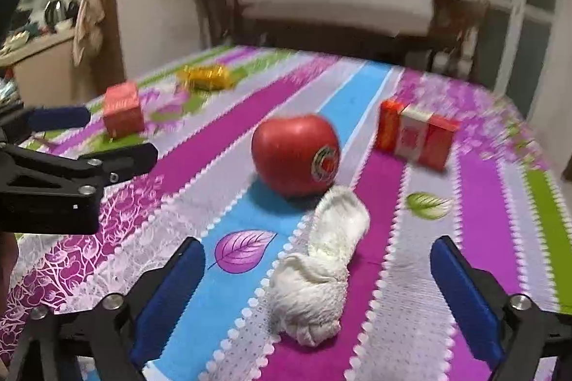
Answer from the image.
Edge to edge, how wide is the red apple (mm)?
~72 millimeters
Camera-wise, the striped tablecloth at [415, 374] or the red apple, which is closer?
the striped tablecloth
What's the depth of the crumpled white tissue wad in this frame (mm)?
~146 millimeters
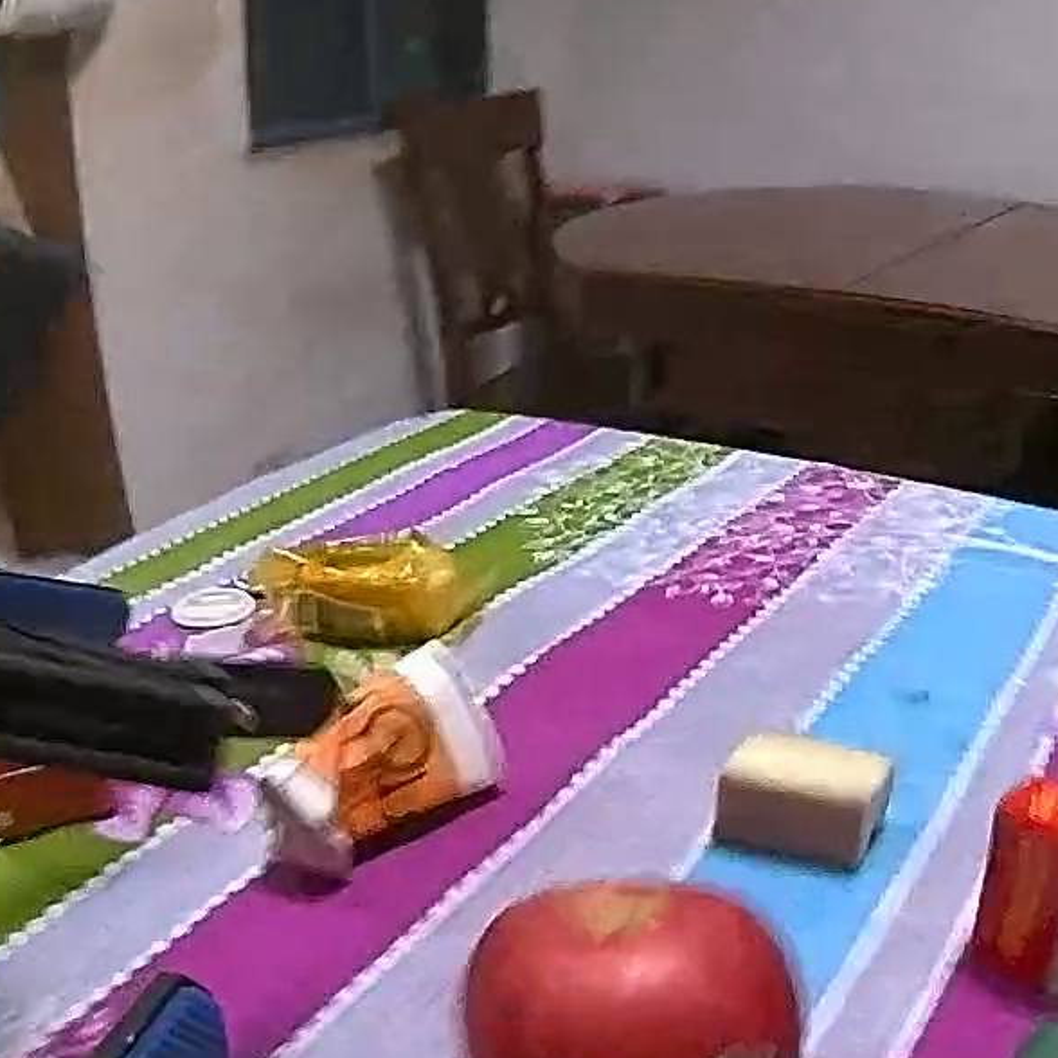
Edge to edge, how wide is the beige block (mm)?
~52 millimeters
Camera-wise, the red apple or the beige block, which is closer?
the red apple
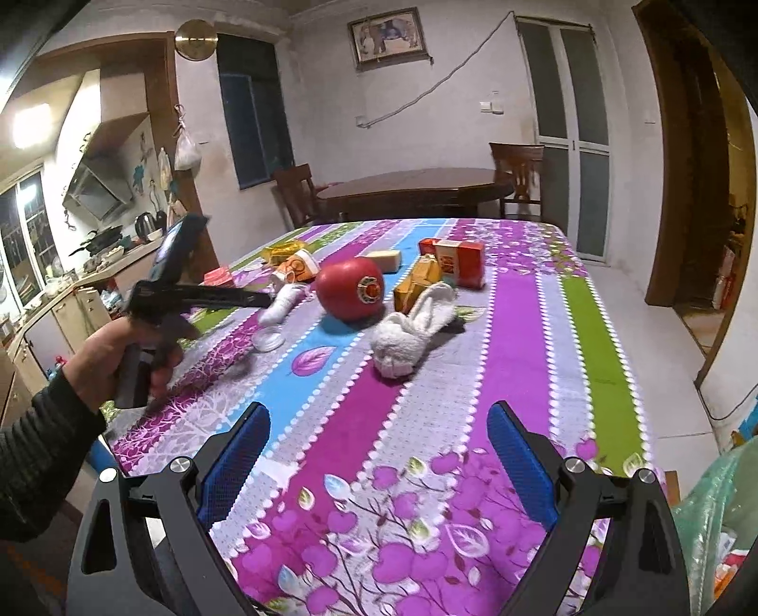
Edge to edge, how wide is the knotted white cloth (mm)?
~42 millimeters
